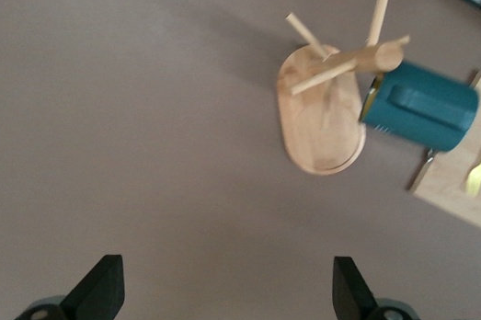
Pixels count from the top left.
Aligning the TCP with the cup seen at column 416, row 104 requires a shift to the right.
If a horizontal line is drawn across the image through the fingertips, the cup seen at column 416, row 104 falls above it.
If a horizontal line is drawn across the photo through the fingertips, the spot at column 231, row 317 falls below it.
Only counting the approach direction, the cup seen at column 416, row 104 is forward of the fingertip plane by 0.195 meters.
